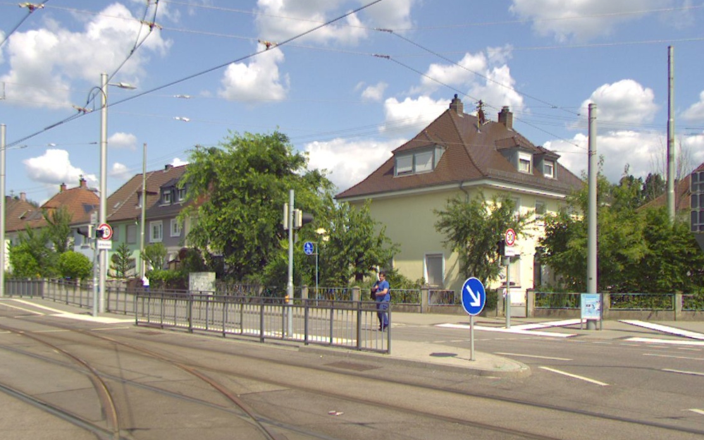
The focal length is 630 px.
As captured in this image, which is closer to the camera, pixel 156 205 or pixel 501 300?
pixel 501 300

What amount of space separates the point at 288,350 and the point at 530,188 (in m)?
23.6

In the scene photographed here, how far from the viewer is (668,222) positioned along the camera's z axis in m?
27.8

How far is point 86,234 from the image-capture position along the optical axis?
20607mm

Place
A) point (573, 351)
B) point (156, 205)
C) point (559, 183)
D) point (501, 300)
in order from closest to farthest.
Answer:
point (573, 351) < point (501, 300) < point (559, 183) < point (156, 205)

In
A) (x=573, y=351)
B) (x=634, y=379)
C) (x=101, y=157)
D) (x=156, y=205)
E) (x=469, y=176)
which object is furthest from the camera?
(x=156, y=205)

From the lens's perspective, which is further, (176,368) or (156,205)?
(156,205)

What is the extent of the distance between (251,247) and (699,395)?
28.6 meters

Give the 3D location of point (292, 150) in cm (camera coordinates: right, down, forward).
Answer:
(-385, -425, 4062)

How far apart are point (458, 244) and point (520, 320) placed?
433 centimetres

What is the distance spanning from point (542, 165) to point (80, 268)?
35.8 m

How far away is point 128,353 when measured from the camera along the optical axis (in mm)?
11333

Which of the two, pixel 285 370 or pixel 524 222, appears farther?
pixel 524 222

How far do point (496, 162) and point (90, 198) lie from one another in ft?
167

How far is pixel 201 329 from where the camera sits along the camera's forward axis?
1582 cm

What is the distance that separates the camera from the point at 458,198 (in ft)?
92.6

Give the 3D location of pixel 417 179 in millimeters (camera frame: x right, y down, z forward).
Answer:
(3373, -1983, 33740)

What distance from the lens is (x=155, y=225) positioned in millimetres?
50844

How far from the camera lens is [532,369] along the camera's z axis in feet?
31.0

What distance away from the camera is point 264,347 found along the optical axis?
12.5 metres

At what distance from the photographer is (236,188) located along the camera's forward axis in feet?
118

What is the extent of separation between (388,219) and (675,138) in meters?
14.2

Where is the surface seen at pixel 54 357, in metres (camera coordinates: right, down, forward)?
(-5.27, 2.32, 10.58)
